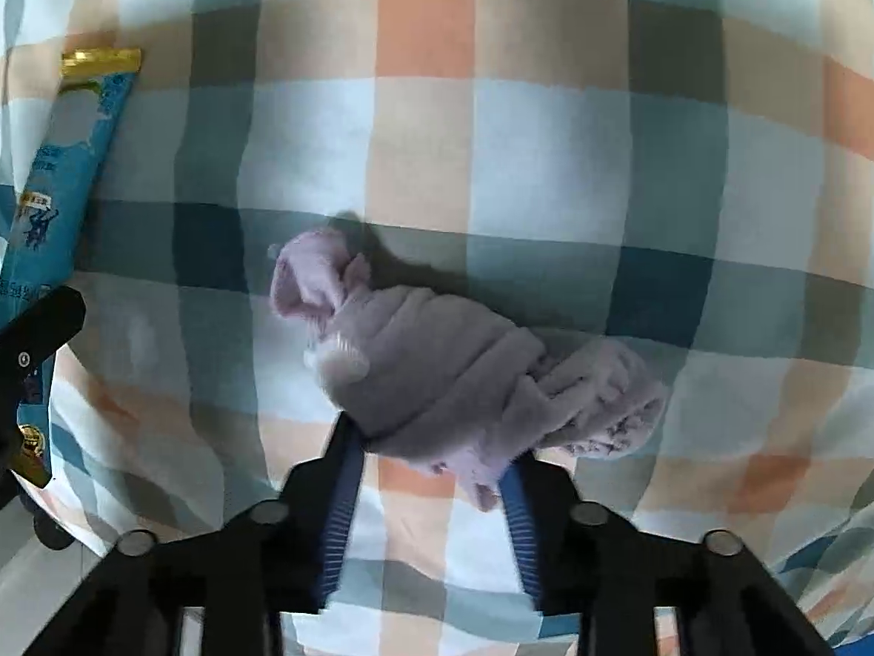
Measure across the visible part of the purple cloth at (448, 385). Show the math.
Physical size ≈ 4.6 cm
Edge pixels: (417, 467), (481, 304)
Size in the image = √((481 - 417)² + (467 - 304)²) = 175 px
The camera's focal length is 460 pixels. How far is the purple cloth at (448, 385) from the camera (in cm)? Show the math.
Depth = focal length · physical size / size in the image = 460 · 4.6 / 175 = 12.1 cm
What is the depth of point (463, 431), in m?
0.110
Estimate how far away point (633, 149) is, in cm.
11.4
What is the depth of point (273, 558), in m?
0.064
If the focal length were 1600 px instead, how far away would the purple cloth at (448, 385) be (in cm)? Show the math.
Depth = focal length · physical size / size in the image = 1600 · 4.6 / 175 = 42.1 cm
